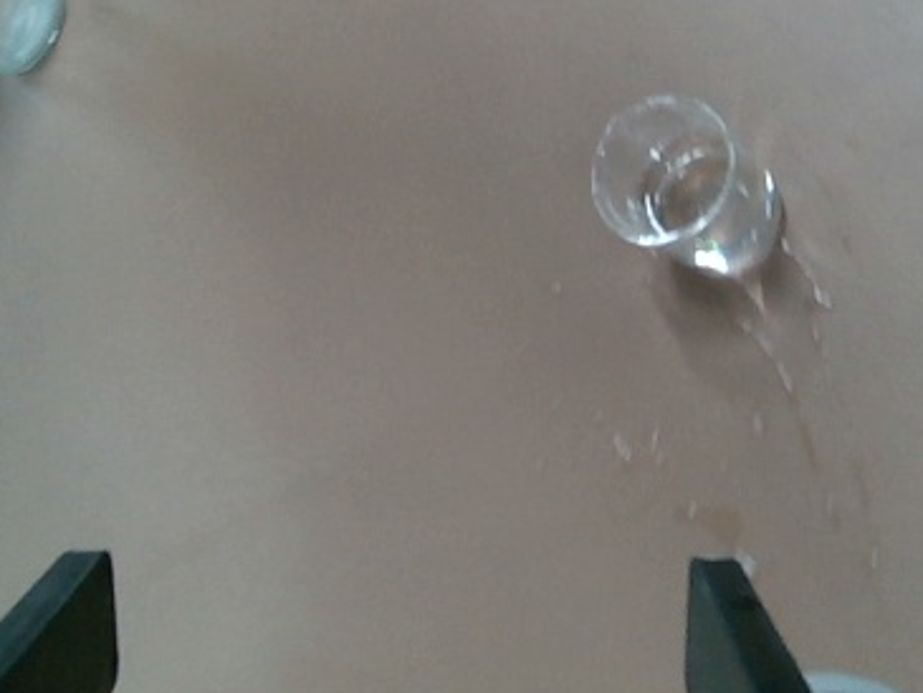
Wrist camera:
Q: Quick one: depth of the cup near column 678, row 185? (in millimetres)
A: 363
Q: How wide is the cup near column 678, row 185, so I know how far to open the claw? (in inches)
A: 3.0
